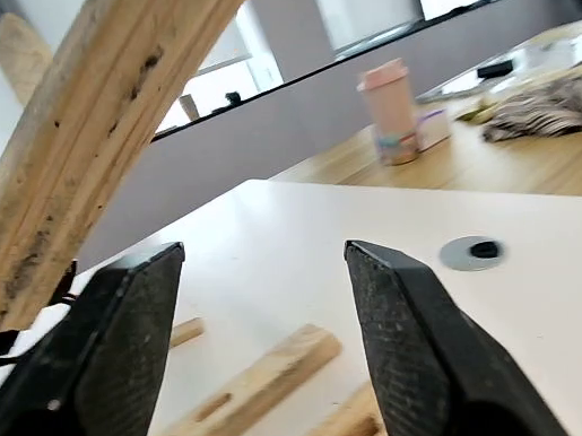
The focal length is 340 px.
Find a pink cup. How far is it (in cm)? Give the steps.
Position in the image: (383, 85)
Edges: (379, 67), (410, 159)
Apparent size = sqrt((410 - 379)^2 + (159 - 67)^2) = 97 px
Physical size ≈ 17.8 cm
Depth = focal length * physical size / apparent size = 340 * 17.8 / 97 = 62.4 cm
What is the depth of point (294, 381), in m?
0.274
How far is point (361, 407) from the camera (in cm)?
20.9
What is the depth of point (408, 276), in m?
0.069
